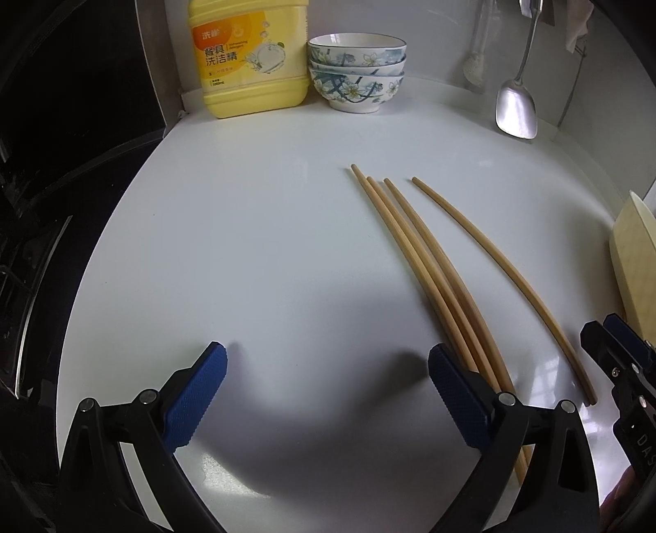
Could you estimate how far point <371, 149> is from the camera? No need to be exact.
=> The range from the camera to point <371, 149> is 217 millimeters.
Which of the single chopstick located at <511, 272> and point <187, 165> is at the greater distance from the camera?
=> Between the single chopstick located at <511, 272> and point <187, 165>, the more distant from the lens is point <187, 165>.
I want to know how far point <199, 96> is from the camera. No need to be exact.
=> In this image, the depth of point <199, 96> is roughly 280 millimeters.
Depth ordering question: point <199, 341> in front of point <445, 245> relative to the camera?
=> Yes
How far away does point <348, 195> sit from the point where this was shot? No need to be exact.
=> From the lens, point <348, 195> is about 178 millimeters away.
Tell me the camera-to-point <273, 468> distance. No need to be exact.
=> In this image, the depth of point <273, 468> is roughly 87 millimeters.
